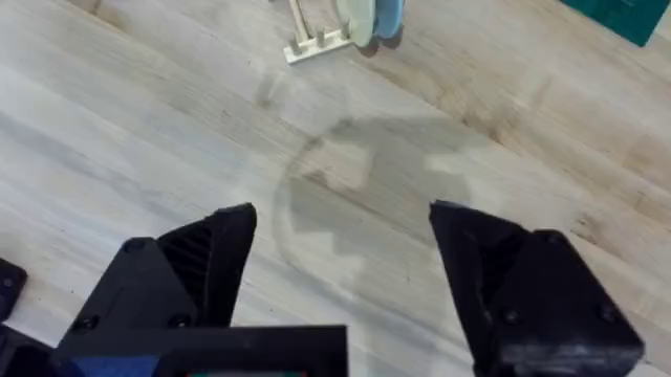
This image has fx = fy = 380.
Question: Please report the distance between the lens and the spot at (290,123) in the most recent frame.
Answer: About 415 millimetres

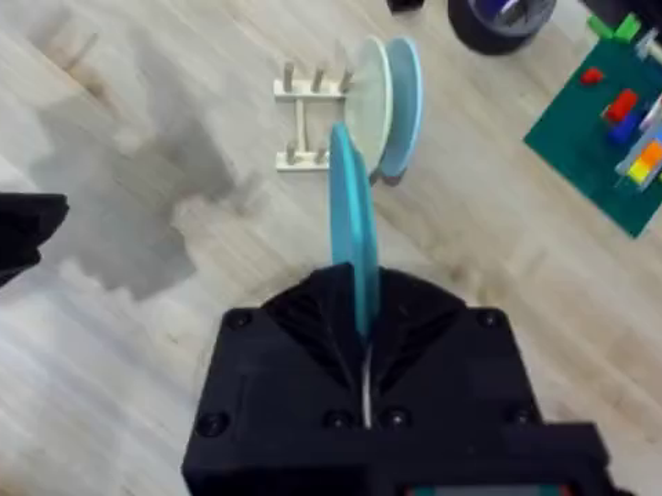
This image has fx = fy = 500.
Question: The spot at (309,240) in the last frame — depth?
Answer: About 482 millimetres

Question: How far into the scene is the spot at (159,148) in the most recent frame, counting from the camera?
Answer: About 471 millimetres

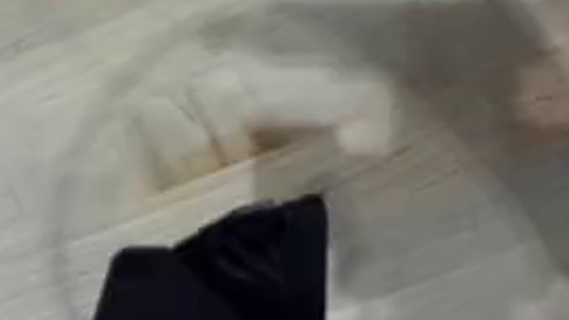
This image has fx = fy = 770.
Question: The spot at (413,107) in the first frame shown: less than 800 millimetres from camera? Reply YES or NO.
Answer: YES

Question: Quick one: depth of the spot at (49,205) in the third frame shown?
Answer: About 405 millimetres

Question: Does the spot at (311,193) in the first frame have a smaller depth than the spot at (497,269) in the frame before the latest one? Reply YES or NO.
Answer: YES

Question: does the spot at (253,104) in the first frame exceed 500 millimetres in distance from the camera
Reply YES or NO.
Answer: NO

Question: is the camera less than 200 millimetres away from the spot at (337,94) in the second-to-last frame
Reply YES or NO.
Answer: NO

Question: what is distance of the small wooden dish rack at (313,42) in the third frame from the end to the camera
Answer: About 392 millimetres

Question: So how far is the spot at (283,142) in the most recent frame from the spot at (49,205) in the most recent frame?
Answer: About 126 millimetres

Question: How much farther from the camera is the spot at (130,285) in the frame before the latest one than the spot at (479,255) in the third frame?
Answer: 70 millimetres

